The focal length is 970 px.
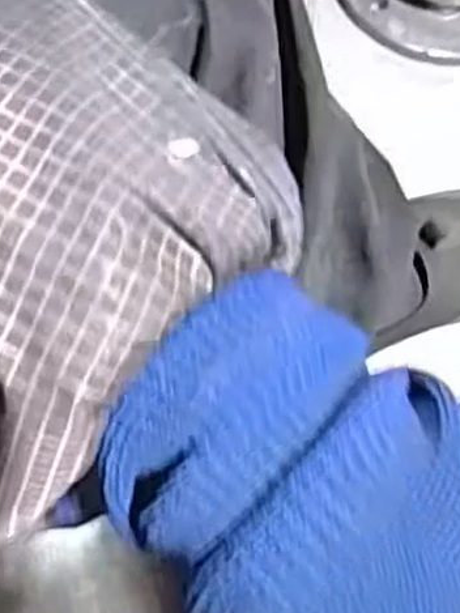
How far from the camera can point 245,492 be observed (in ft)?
0.509

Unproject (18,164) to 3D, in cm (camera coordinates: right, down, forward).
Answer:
(-3.3, -2.2, 14.8)

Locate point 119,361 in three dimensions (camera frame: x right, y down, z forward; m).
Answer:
(-0.017, 0.008, 0.145)

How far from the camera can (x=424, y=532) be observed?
0.148 m

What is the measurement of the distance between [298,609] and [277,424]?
2.8cm

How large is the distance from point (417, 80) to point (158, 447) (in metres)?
0.633

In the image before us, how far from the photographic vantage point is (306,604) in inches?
5.84

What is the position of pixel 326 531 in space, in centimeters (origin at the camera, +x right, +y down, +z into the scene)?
(1.4, 3.3, 14.9)

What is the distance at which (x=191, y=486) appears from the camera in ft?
0.510

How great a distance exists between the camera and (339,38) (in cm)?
71.8

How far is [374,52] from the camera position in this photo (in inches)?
28.98

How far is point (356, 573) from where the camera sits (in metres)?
0.147

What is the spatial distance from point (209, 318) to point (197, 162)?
2.7 centimetres

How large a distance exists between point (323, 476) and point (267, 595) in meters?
0.020

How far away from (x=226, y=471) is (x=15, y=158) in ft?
0.194

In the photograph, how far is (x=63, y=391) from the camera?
144 millimetres

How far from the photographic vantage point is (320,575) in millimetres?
148

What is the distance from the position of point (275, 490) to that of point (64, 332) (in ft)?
0.134
